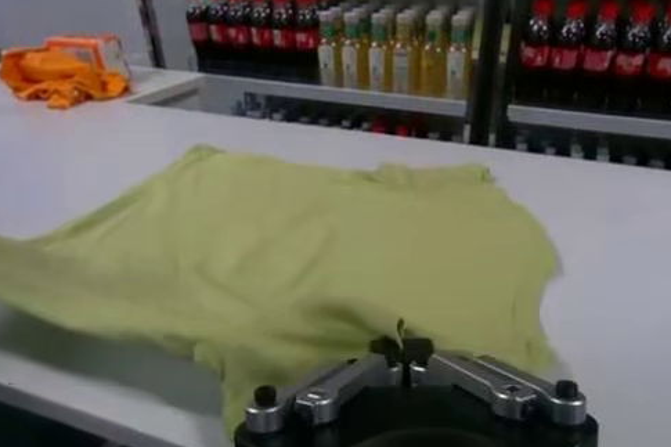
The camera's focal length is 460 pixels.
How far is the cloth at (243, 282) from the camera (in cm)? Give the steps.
Physical span ≈ 46.6 cm
Opposite edges: (46, 319), (541, 228)
Span in the image = √((541 − 46)² + (319 − 228)²) = 503 px
Distance from the camera = focal length × physical span / span in the image = 460 × 46.6 / 503 = 42.6 cm
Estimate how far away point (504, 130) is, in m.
1.154
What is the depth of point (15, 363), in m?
0.349
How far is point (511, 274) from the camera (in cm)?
45.0
